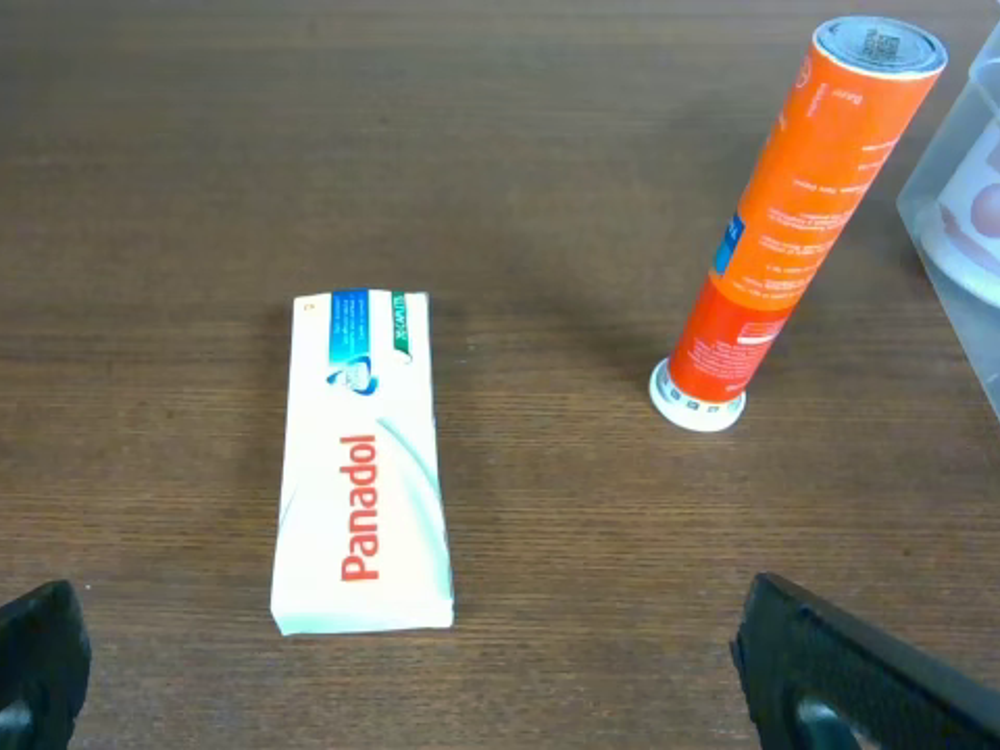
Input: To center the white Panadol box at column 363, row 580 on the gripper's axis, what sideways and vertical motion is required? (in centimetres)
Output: 1.5 centimetres to the left, then 6.3 centimetres down
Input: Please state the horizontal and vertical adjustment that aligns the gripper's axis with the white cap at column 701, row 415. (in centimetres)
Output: 10.4 centimetres to the right, then 5.0 centimetres down
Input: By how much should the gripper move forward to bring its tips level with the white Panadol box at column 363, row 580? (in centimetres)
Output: About 7.5 centimetres
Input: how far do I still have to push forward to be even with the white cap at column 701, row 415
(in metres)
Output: About 0.147 metres
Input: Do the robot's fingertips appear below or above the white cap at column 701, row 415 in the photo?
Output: Below
